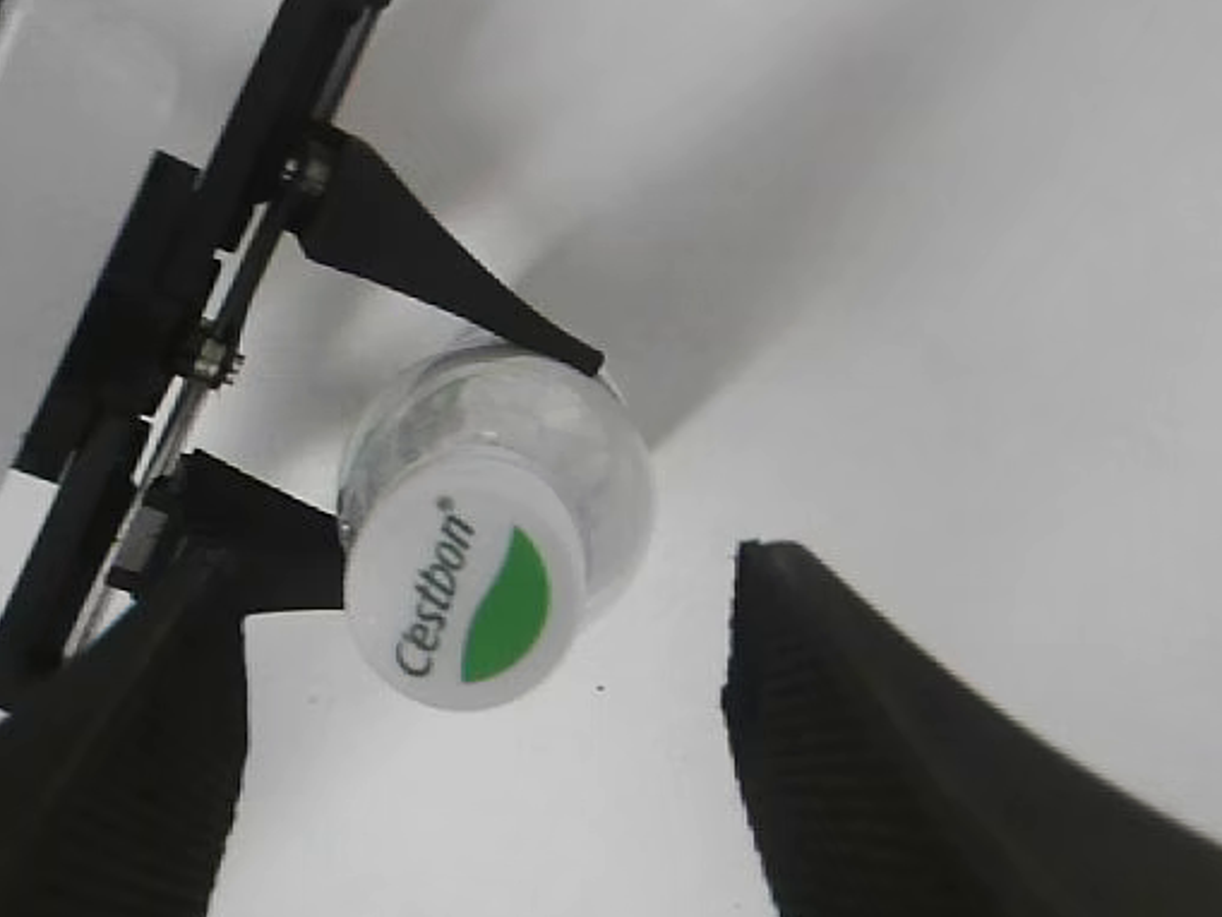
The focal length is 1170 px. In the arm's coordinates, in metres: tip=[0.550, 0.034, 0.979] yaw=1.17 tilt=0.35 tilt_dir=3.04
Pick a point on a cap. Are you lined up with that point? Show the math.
Cap: pixel (464, 589)
Going straight down, the gripper lands at: (509, 567)
Offset right in the image ≈ -0.006 m
Offset up in the image ≈ -0.002 m
Image right, in the arm's axes = (cos(yaw), sin(yaw)) = (cos(1.17), sin(1.17)) = (0.390, 0.921)
Image up, in the arm's axes = (-sin(yaw), cos(yaw)) = (-0.921, 0.390)
Move = offset right × image right + offset up × image up = -0.006 × (0.390, 0.921) + (-0.002) × (-0.921, 0.390) = (0.000, -0.006) m
New position = tip + move = (0.550, 0.034) + (0.000, -0.006) = (0.550, 0.028) m
Distance to move = √(0.000² + (-0.006)²) = 0.006 m
Lined up (within 0.02 m)? 0.006 < 0.02, so yes
